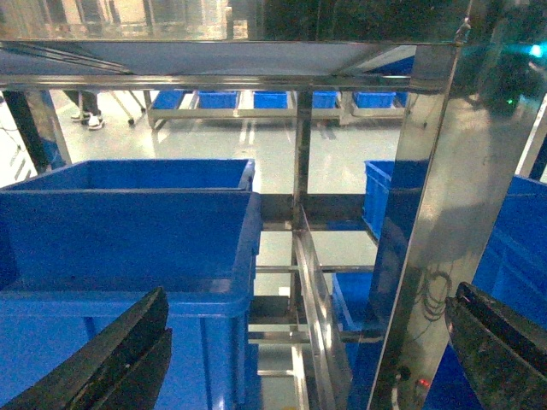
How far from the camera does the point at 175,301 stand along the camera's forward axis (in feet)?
0.935

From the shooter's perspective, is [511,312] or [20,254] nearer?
[511,312]

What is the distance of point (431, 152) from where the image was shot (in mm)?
136

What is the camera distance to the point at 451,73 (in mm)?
128

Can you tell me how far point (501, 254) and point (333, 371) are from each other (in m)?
0.271

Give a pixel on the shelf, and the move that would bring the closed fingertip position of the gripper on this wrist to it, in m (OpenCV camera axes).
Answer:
(427, 214), offset (0.056, -0.022, 0.052)

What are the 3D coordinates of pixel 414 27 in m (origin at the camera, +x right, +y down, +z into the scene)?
(0.048, -0.068, 0.125)

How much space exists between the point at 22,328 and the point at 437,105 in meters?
0.356

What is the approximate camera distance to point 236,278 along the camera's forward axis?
0.331 m

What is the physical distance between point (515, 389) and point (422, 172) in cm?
8.9

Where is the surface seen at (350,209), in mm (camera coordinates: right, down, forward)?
(195, -11, 976)

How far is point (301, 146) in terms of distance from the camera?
89.7cm

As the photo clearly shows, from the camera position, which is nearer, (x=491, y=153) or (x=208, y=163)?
(x=491, y=153)

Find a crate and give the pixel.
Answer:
(129, 231)

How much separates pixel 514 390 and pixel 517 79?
0.372 feet

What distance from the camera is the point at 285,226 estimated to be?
3.122 feet

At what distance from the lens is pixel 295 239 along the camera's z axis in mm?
859

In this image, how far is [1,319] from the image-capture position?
29.2 cm

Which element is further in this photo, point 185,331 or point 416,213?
point 185,331
